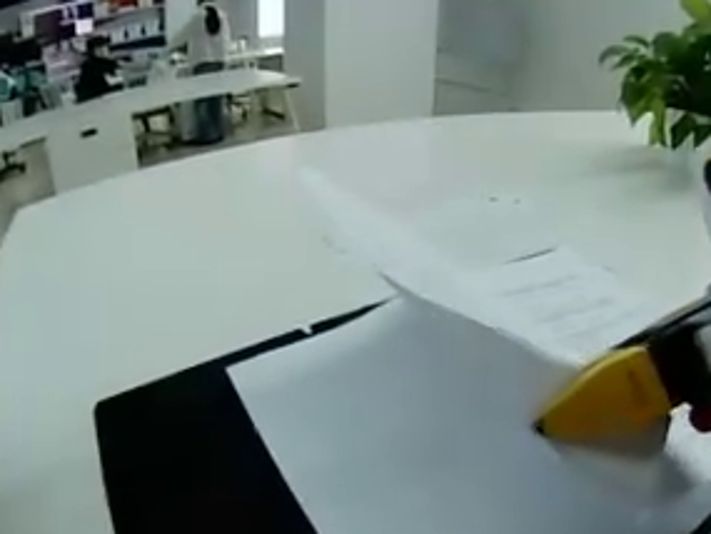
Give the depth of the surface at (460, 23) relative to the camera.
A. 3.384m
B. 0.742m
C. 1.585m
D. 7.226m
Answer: A. 3.384m
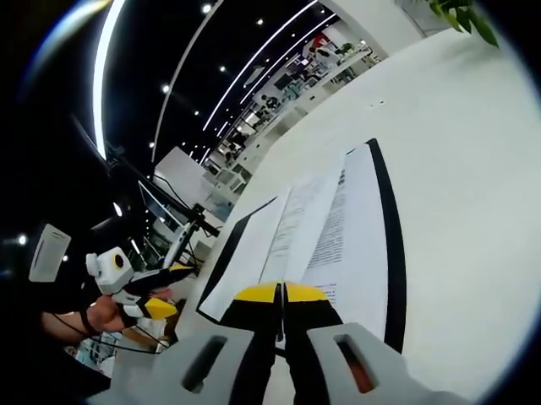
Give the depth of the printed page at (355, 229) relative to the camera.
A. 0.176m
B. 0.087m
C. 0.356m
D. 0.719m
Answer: A. 0.176m
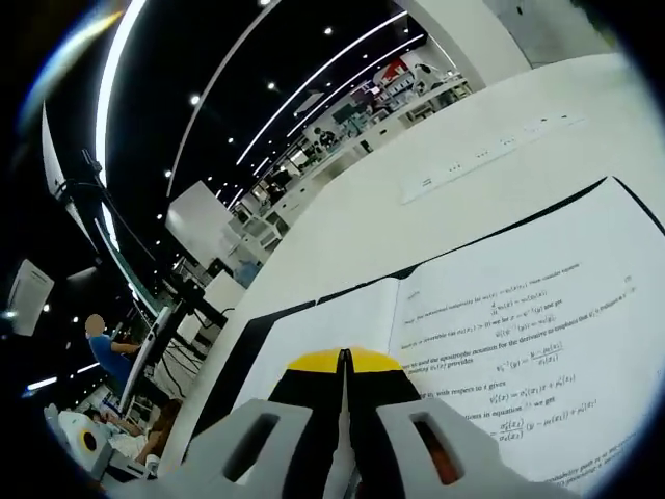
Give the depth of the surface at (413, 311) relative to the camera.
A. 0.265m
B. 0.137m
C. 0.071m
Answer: B. 0.137m
